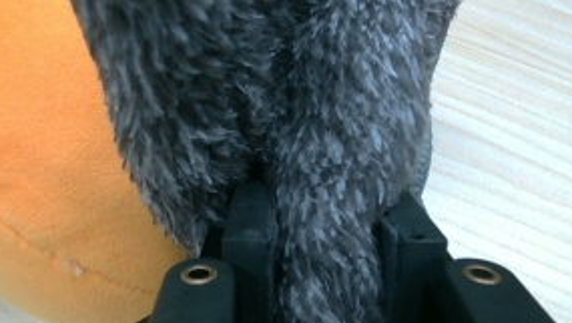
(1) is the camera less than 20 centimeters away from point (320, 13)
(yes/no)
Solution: yes
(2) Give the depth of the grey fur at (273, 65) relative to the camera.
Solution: roughly 8.5 centimeters
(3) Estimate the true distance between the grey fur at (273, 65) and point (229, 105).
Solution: roughly 1.2 centimeters
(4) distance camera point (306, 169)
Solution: roughly 8.0 centimeters
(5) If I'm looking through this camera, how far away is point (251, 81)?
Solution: roughly 8.3 centimeters
